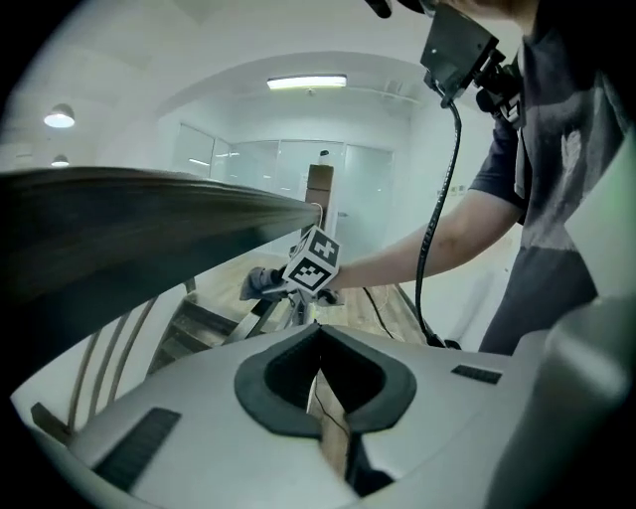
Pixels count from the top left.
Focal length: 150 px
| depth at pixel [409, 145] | 201 centimeters. |
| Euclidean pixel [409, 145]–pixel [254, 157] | 286 centimeters. |
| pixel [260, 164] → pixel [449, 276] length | 336 centimeters. |
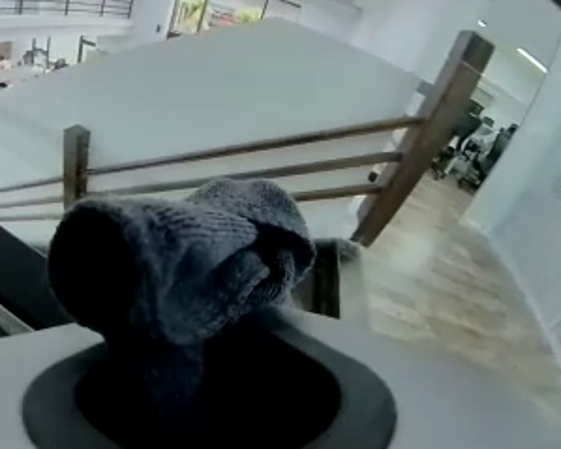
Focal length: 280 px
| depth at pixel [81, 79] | 141 centimeters. |
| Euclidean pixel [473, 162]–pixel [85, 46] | 895 centimeters. |
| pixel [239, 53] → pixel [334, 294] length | 127 centimeters. |
